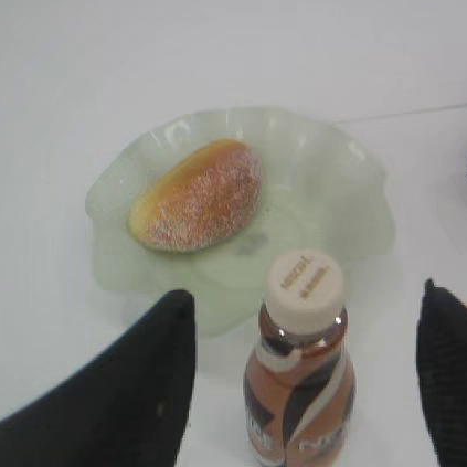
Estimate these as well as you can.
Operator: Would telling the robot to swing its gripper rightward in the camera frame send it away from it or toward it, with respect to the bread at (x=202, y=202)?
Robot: away from it
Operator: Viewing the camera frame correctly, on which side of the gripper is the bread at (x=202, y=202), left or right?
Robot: left
